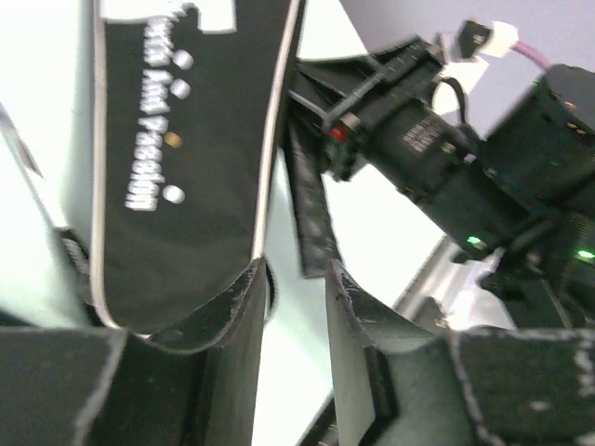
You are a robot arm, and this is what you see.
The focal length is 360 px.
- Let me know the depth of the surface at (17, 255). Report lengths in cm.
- Close to 23.0 centimeters.
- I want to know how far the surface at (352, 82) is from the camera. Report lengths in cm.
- The camera is 24.4 centimeters from the surface at (352, 82).
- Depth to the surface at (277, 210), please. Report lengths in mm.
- It's roughly 361 millimeters from the lens.
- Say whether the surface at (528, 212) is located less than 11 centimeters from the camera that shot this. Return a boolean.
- false
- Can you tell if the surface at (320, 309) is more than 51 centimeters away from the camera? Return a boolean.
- false
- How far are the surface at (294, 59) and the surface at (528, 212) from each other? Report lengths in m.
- About 0.177 meters.
